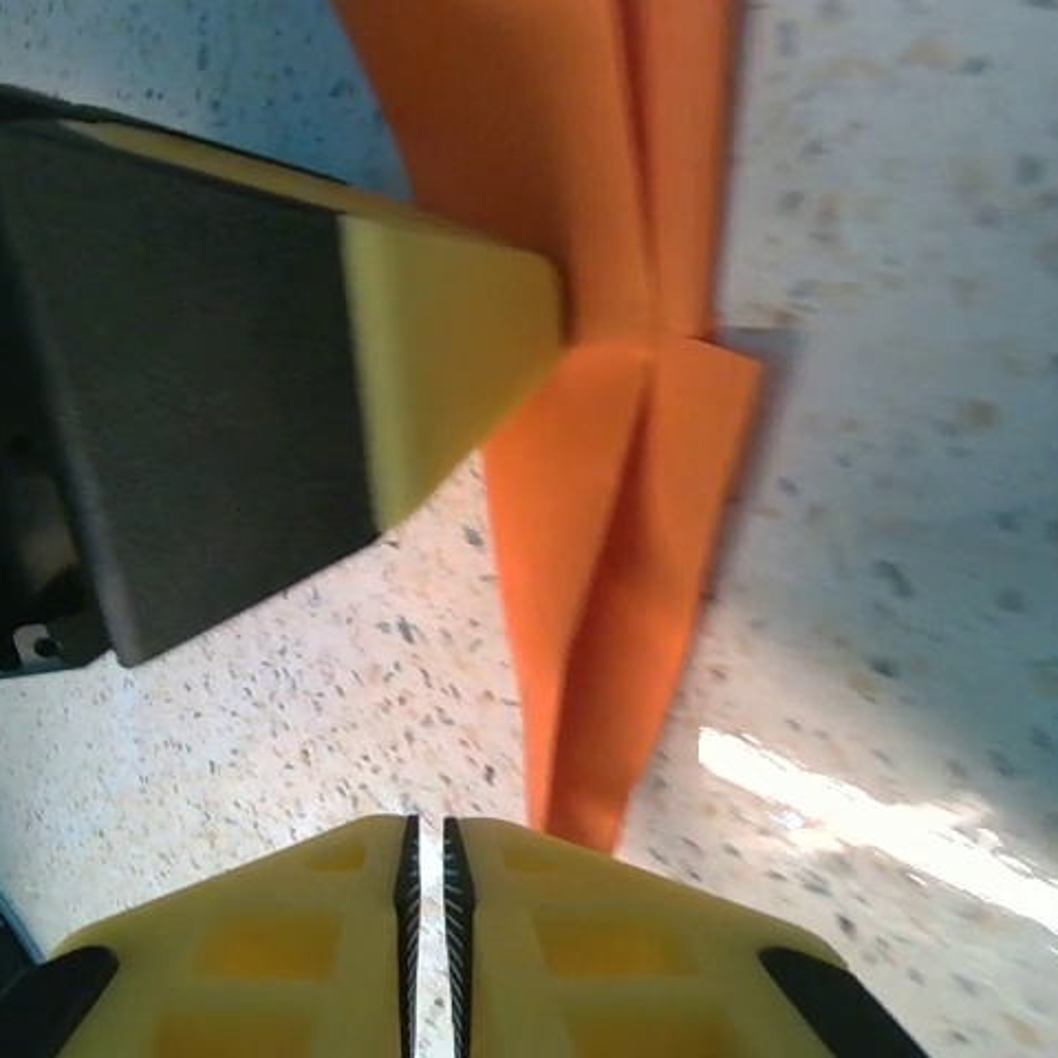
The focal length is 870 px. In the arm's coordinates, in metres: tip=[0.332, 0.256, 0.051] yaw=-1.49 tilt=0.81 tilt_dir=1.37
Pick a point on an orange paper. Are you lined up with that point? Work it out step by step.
Orange paper: at (560, 126)
Going straight down, the gripper lands at: (648, 725)
Error right in the image ≈ -0.016 m
Error up in the image ≈ 0.081 m
Image right, in the arm's axes = (cos(yaw), sin(yaw)) = (cos(-1.49), sin(-1.49)) = (0.081, -0.997)
Image up, in the arm's axes = (-sin(yaw), cos(yaw)) = (0.997, 0.081)
Move = error right * image right + error up * image up = -0.016 * (0.081, -0.997) + 0.081 * (0.997, 0.081) = (0.079, 0.023) m
Target = tip + move = (0.332, 0.256) + (0.079, 0.023) = (0.411, 0.279) m
Distance to move = sqrt(0.079^2 + 0.023^2) = 0.082 m
Lined up (within 0.02 m)? 0.082 >= 0.02, so no
